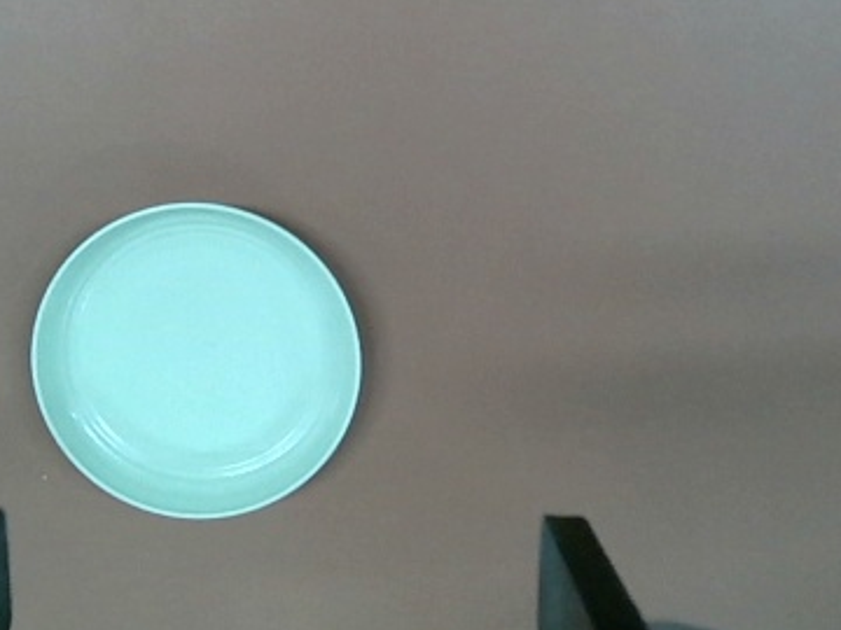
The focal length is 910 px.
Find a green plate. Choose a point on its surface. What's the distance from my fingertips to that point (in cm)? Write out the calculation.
Where the fingertips would meet: at (282, 535), depth ≈ 16.4 cm
Green plate: at (197, 362), depth ≈ 56.7 cm
Ahead = object depth - fingertip depth = 56.7 - 16.4 = 40.3 cm
Right of the fingertips ≈ -8.0 cm
Down from the fingertips ≈ 3.8 cm
Straight-line distance = √(ahead² + right² + down²) = √(40.3² + (-8.0)² + 3.8²) = 41.3 cm
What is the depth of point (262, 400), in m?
0.57
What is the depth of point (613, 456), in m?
0.58
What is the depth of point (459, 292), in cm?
56.3
